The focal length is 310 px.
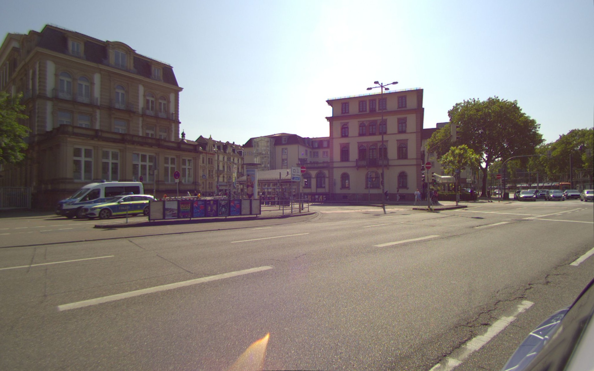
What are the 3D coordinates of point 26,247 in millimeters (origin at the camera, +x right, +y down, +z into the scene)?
(-7473, 1762, 8623)

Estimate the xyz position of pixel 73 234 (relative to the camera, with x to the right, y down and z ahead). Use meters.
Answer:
(-7.75, 1.80, 10.84)

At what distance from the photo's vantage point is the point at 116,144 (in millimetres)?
29722

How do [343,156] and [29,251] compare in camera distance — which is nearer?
[29,251]

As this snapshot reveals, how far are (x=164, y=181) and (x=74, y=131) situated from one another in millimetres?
9844

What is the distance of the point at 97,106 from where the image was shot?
112ft

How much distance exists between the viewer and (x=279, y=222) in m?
15.6

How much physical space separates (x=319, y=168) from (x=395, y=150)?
1238cm

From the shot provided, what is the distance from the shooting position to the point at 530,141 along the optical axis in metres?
56.1

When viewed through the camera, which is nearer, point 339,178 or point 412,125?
point 412,125

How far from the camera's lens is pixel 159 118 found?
130 ft

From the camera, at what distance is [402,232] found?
10.4 m

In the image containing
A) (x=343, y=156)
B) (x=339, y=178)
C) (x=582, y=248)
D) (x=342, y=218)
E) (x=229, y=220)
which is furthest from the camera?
(x=343, y=156)

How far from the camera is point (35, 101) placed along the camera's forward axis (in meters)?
31.4

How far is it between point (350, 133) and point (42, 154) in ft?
127

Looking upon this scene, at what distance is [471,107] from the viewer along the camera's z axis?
2422 inches

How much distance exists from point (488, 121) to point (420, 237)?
60.6 m

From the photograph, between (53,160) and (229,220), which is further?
(53,160)

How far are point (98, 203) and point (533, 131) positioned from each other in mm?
70930

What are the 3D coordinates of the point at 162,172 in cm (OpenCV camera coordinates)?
(-1429, -100, 3368)

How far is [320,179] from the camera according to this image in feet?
168

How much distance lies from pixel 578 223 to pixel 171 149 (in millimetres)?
34029

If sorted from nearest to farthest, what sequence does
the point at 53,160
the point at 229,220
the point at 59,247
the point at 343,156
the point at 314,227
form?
1. the point at 59,247
2. the point at 314,227
3. the point at 229,220
4. the point at 53,160
5. the point at 343,156
